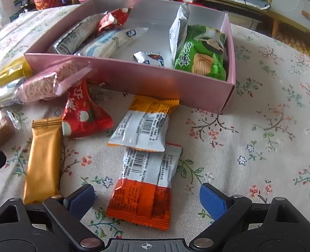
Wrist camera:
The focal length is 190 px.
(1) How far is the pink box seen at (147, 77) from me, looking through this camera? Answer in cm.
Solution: 17.5
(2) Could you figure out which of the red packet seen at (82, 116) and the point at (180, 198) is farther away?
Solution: red packet seen at (82, 116)
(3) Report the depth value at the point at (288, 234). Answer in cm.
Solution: 5.0
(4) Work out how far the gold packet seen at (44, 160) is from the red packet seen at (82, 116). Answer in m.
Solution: 0.051
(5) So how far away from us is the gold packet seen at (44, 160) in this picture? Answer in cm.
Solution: 14.4
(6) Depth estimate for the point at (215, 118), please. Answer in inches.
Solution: 7.3
